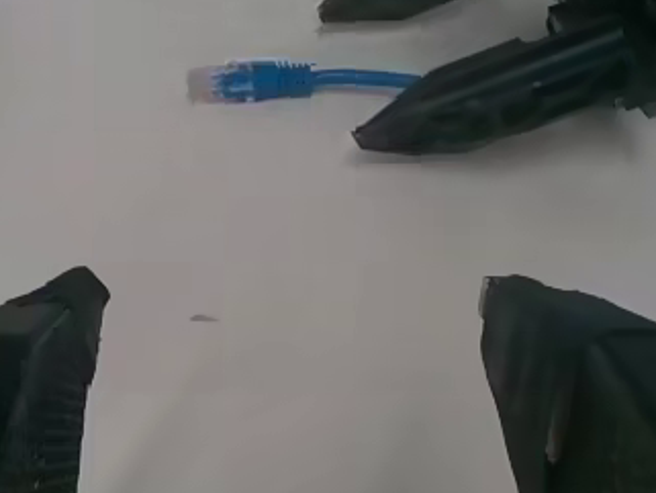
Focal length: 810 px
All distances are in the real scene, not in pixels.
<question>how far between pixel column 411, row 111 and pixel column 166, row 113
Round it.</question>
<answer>8 cm</answer>
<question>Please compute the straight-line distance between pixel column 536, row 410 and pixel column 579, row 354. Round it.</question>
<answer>1 cm</answer>
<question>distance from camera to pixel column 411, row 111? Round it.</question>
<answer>23 cm</answer>
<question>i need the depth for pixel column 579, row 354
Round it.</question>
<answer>8 cm</answer>
